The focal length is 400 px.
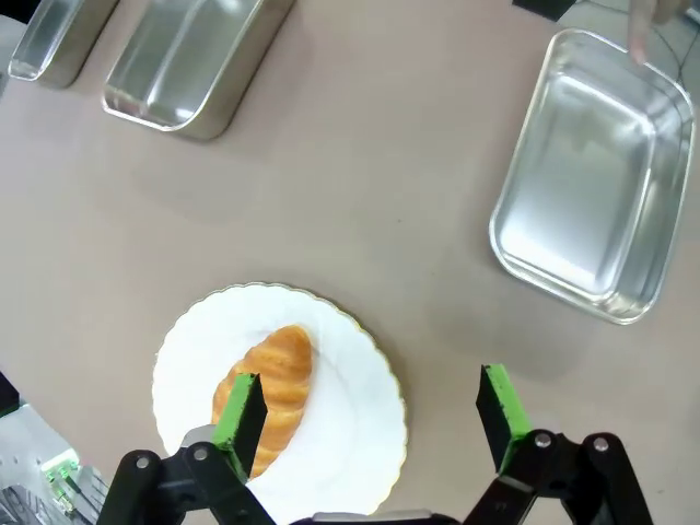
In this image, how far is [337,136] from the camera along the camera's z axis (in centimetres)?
29.6

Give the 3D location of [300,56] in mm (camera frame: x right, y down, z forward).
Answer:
(-43, -183, 302)

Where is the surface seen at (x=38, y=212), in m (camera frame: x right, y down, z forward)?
(-0.376, -0.070, 0.367)

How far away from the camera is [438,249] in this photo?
282mm

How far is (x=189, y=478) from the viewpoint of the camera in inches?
3.45

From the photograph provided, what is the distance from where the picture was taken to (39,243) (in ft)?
1.201

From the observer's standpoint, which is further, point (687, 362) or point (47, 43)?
point (47, 43)

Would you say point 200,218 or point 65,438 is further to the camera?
point 65,438

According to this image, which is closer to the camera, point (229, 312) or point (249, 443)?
point (249, 443)

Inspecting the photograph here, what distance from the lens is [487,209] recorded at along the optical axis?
27.4cm

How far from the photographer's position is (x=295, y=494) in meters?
0.293

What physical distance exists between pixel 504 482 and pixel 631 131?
0.991 feet

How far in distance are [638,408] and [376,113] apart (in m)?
0.320

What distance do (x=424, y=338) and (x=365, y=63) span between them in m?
0.222

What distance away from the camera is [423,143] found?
28.3 cm

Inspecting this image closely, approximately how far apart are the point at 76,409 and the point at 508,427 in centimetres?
45.7

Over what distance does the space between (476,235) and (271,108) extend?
7.64 inches

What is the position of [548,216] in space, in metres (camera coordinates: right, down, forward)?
(0.145, -0.040, 0.264)

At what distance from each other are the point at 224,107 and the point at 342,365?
0.729 feet

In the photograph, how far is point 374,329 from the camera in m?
0.290

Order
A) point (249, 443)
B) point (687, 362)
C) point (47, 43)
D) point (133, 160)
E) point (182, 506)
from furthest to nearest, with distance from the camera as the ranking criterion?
1. point (47, 43)
2. point (133, 160)
3. point (687, 362)
4. point (249, 443)
5. point (182, 506)

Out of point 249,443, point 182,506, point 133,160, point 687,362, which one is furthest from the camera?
point 133,160

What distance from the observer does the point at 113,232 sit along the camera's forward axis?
13.37 inches
